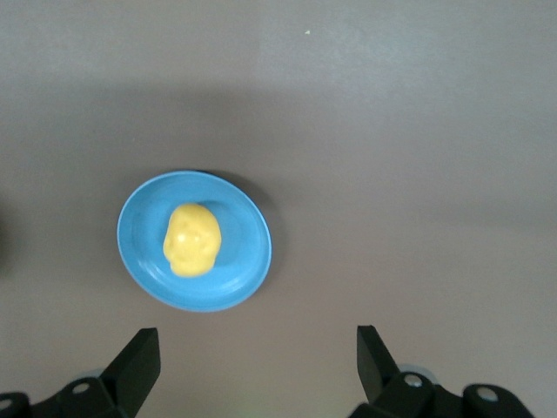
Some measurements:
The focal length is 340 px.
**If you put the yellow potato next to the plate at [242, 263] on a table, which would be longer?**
plate

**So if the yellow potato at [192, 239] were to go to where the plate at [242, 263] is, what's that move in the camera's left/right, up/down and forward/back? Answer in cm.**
5 to the right, 4 down, 6 forward

